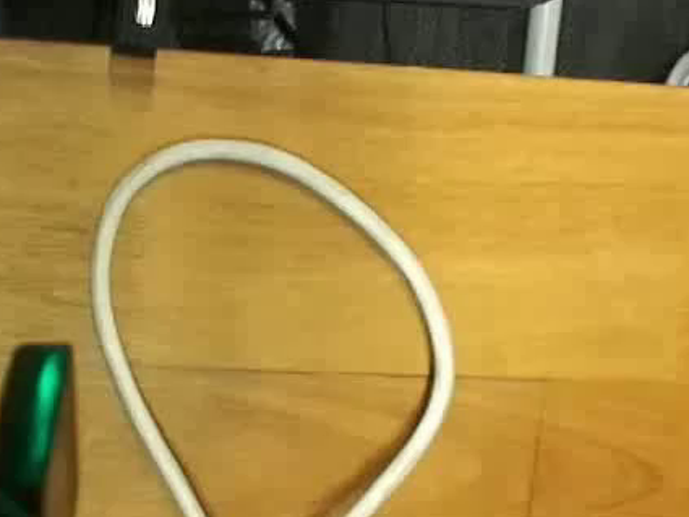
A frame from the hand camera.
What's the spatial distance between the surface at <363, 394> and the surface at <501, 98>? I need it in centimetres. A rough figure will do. 15
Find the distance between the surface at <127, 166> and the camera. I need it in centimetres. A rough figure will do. 53
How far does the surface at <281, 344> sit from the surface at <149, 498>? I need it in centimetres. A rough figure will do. 10
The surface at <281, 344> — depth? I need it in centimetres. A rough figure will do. 56
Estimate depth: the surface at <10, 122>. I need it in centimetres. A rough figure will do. 51
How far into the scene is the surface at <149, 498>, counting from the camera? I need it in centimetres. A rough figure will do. 55
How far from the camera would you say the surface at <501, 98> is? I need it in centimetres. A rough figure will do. 57
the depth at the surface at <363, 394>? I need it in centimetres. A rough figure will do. 57
